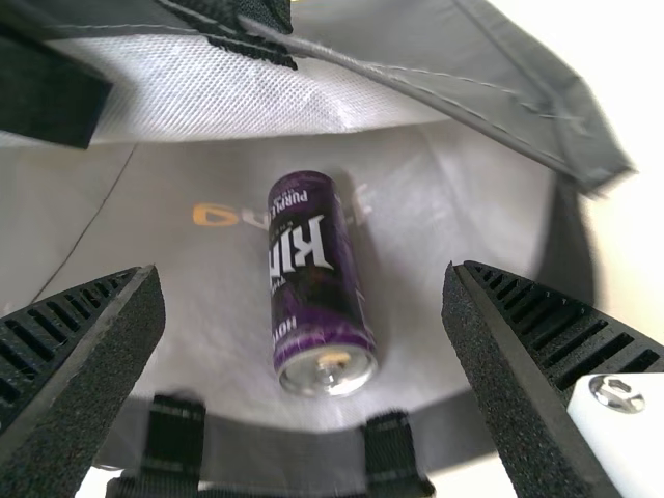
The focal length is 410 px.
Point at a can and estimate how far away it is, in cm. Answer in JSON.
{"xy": [322, 334], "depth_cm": 20.7}
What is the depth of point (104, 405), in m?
0.081
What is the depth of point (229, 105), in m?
0.131
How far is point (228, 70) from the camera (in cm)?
12.3
